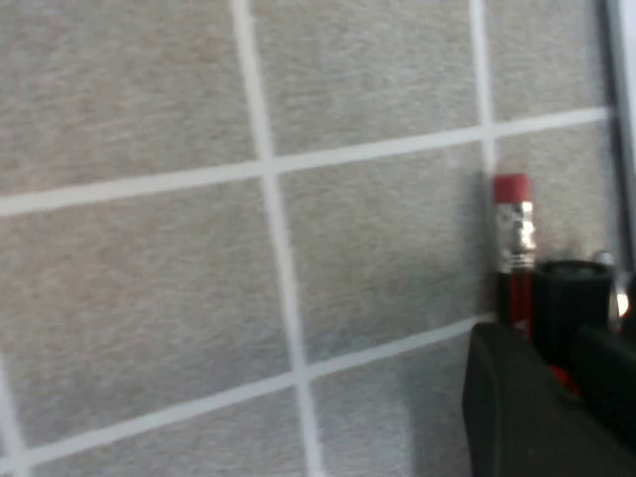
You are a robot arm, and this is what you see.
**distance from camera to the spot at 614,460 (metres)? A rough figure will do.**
0.07 m

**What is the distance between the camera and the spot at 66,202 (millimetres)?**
92 mm

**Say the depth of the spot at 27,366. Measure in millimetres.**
92 mm

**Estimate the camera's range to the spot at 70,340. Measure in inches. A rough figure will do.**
4 in

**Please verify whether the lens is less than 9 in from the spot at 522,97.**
yes

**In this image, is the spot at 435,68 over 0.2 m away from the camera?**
no

